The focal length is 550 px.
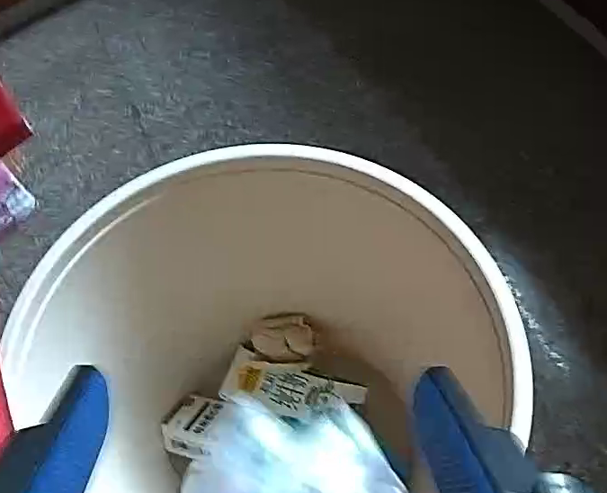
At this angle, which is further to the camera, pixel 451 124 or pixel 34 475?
pixel 451 124

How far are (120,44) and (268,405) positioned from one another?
3.144 feet

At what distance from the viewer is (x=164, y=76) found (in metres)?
1.04

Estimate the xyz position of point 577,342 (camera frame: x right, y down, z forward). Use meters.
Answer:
(0.378, 0.131, 0.690)

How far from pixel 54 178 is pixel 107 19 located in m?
0.47

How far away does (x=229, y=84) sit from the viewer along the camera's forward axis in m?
1.01

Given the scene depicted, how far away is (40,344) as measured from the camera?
280 mm

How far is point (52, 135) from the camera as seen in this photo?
0.99 metres

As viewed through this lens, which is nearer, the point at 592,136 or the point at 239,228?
the point at 239,228

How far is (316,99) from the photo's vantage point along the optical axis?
0.96 metres

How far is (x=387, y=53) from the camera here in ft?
3.30

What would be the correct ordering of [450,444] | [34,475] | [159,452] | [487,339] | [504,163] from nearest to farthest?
[34,475]
[450,444]
[487,339]
[159,452]
[504,163]

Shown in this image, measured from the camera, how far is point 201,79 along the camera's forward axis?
1021mm

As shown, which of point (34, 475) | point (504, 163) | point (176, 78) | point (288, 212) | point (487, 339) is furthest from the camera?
point (176, 78)

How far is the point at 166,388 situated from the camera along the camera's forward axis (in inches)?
17.67

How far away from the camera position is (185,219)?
0.34 metres

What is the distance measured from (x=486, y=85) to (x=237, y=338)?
0.71 m

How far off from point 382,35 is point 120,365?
0.88 metres

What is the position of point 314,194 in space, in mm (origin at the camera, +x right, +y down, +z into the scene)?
(6, -30, 325)

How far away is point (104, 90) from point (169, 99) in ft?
0.51

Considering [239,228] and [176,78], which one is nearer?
[239,228]

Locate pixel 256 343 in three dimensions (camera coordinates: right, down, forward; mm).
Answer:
(-39, 82, 463)

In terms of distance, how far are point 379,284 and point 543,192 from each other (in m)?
0.57
